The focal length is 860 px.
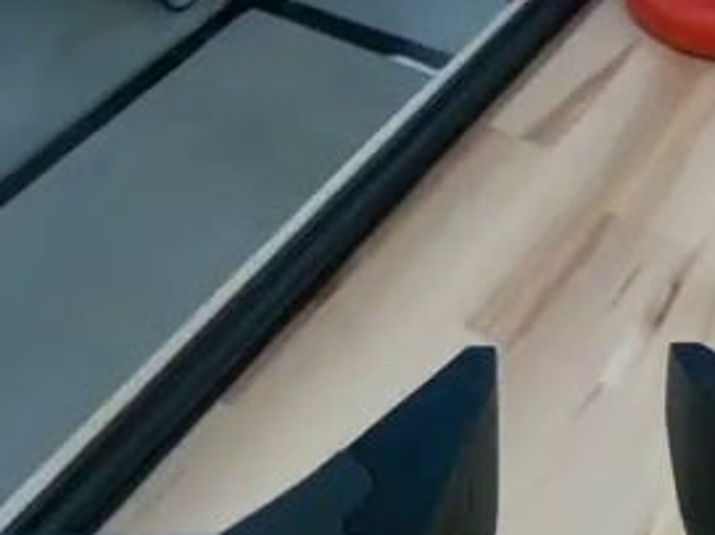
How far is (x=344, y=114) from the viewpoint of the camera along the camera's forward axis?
72.83 inches

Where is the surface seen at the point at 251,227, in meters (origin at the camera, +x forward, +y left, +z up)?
(1.693, 0.193, 0.077)

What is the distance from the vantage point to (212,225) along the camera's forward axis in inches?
67.85

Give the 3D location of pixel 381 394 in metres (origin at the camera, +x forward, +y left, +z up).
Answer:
(0.376, -0.012, -0.055)

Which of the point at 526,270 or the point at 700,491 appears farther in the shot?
the point at 526,270

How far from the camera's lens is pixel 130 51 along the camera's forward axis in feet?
7.142

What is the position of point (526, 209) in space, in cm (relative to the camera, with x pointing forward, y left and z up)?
(42.2, -8.5, 2.9)

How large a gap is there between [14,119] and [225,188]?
624mm

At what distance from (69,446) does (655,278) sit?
0.263 meters

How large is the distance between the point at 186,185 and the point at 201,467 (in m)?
1.487

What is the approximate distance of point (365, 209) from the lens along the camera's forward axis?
0.431 meters

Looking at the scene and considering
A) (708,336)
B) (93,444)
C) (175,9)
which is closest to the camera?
(708,336)

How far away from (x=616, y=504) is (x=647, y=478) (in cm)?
1.6

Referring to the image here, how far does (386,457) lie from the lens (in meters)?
0.075

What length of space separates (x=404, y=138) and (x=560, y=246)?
105 mm

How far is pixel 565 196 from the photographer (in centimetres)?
42.1

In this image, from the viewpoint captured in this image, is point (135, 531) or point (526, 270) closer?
point (135, 531)

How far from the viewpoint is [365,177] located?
43.9 cm

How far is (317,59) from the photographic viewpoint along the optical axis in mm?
1998

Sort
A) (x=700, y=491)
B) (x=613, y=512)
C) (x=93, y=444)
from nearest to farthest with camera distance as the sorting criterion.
(x=700, y=491) < (x=613, y=512) < (x=93, y=444)

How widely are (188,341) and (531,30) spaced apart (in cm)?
26.5

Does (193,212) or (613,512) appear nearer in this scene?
(613,512)

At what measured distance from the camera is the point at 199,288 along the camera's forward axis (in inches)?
63.96
